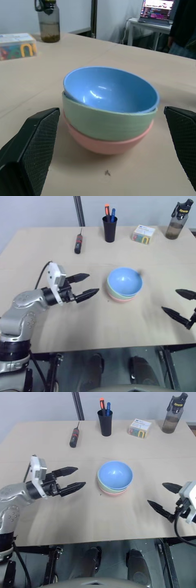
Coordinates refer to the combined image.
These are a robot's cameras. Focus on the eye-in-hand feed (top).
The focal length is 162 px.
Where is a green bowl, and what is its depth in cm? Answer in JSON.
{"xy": [102, 122], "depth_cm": 18.1}
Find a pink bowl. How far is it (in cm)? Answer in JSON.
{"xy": [102, 144], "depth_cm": 19.6}
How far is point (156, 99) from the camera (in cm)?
21.8
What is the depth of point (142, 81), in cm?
26.6
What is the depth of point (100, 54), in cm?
60.1
